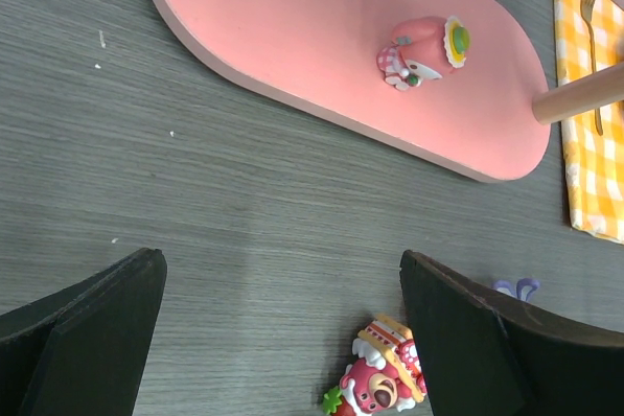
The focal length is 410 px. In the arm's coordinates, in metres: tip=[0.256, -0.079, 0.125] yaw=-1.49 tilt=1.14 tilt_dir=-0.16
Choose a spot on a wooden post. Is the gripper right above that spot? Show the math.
Wooden post: pixel (599, 89)
Spot straight below the gripper: (195, 271)
Gap right in the picture ≈ 0.312 m
Gap up in the picture ≈ 0.155 m
Picture right, in the arm's axes = (cos(yaw), sin(yaw)) = (cos(-1.49), sin(-1.49)) = (0.081, -0.997)
Picture up, in the arm's axes = (-sin(yaw), cos(yaw)) = (0.997, 0.081)
Move = gap right * picture right + gap up * picture up = 0.312 * (0.081, -0.997) + 0.155 * (0.997, 0.081) = (0.180, -0.299) m
Target = tip + move = (0.256, -0.079) + (0.180, -0.299) = (0.436, -0.378) m
Distance to move = sqrt(0.180^2 + (-0.299)^2) = 0.349 m
Lined up (within 0.02 m)? 0.349 >= 0.02, so no
